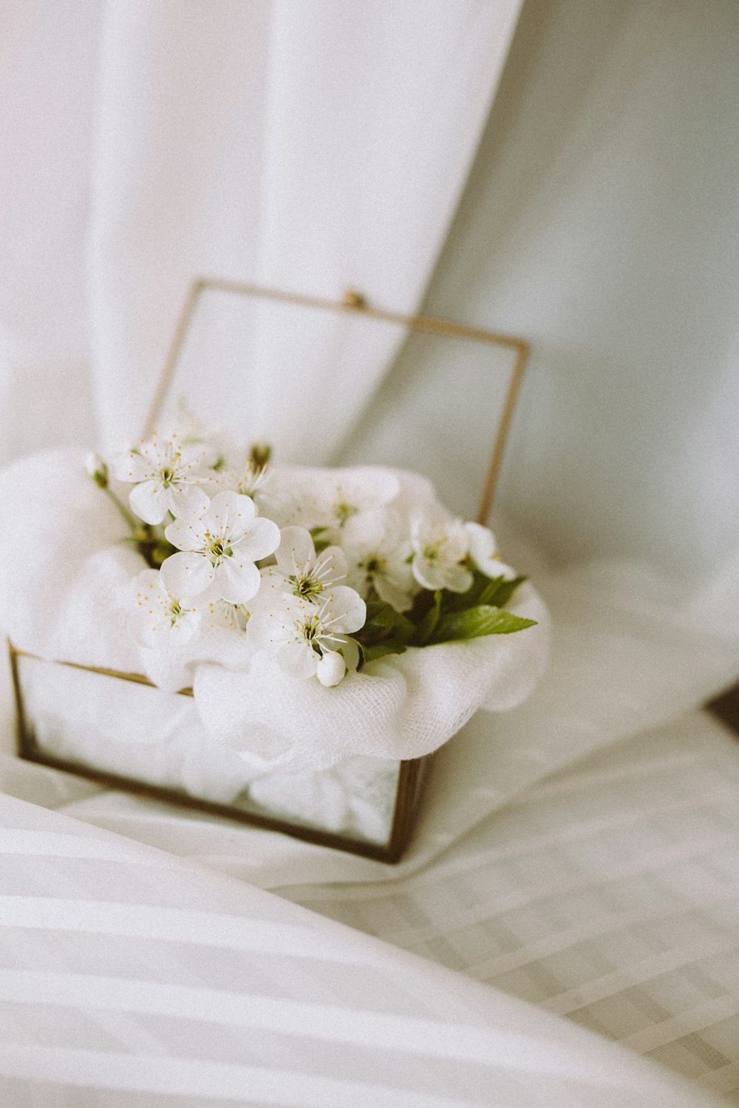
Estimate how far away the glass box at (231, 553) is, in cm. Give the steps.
Edges: (271, 292), (275, 832)
Physical size ≈ 19.3 cm
Size in the image = √((275 - 271)² + (832 - 292)²) = 540 px
Focal length ≈ 1520 px
Distance from the camera = focal length · physical size / size in the image = 1520 · 19.3 / 540 = 54.3 cm
